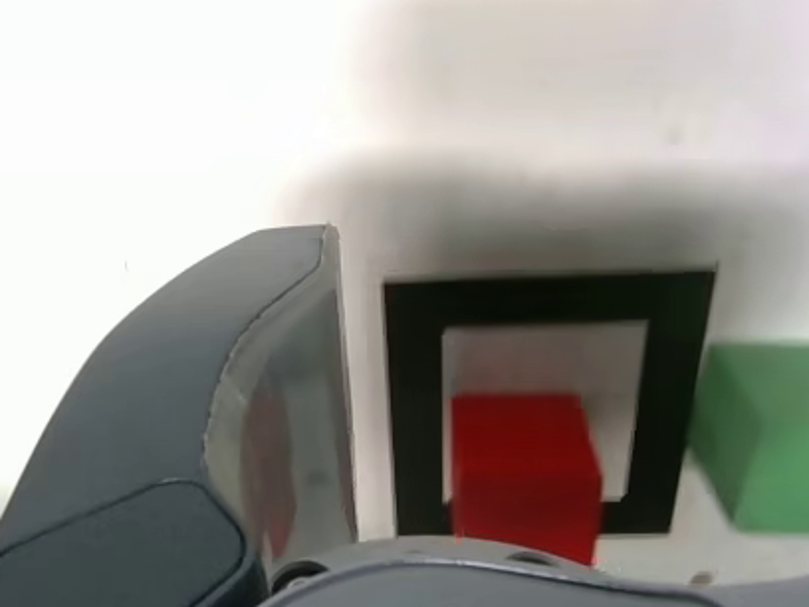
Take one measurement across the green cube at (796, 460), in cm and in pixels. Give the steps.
Real size: about 5.5 cm
Edges: (796, 344), (796, 532)
Size in pixels = 532 - 344 = 188 px
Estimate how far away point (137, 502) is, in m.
0.073
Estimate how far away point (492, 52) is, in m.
0.199
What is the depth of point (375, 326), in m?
0.241
